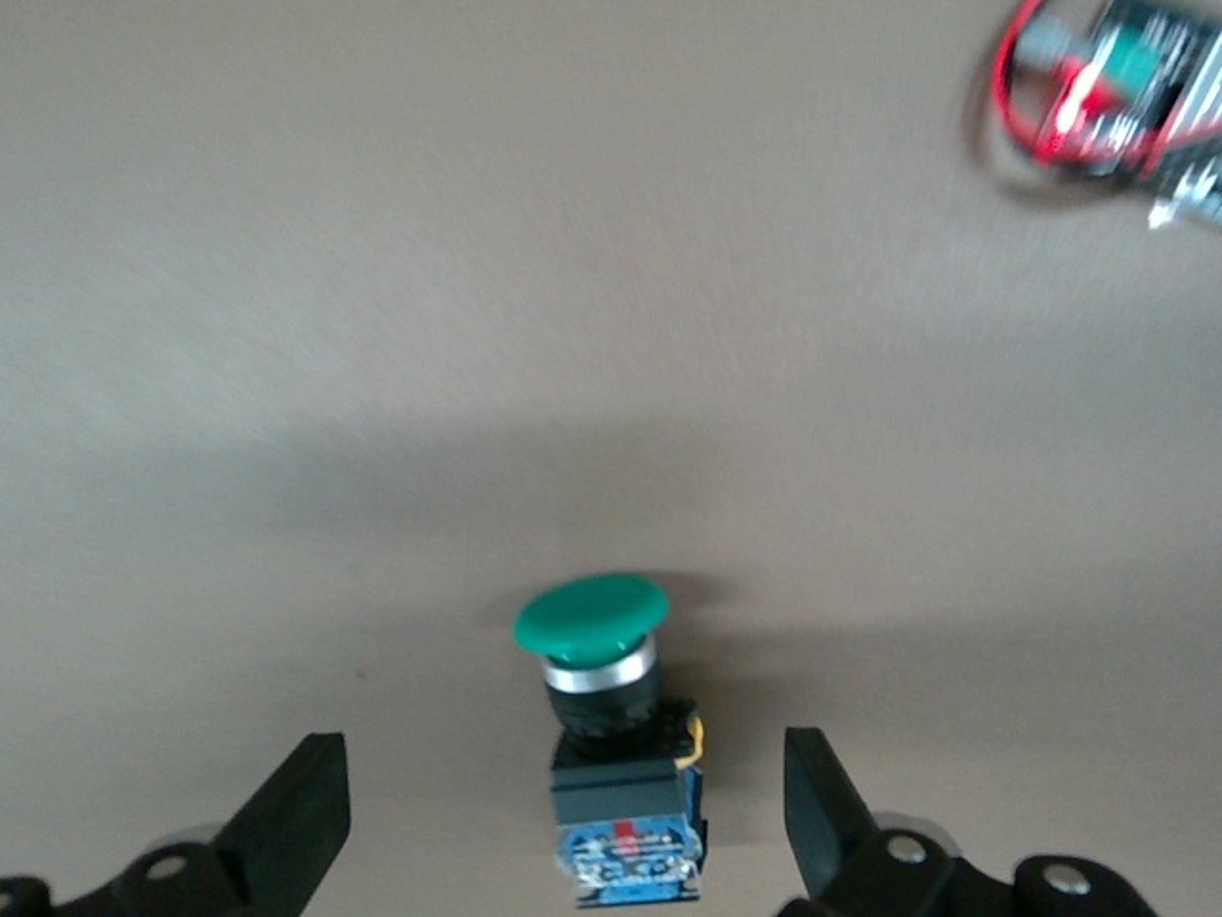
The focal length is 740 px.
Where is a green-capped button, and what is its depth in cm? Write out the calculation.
Pixel: (587, 621)
Edge pixels: (518, 643), (667, 600)
Size in the image = √((667 - 518)² + (643 - 600)²) = 155 px
Physical size ≈ 3.9 cm
Depth = focal length · physical size / size in the image = 740 · 3.9 / 155 = 18.6 cm
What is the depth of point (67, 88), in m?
0.204
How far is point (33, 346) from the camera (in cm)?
21.7
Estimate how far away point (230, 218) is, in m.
0.203
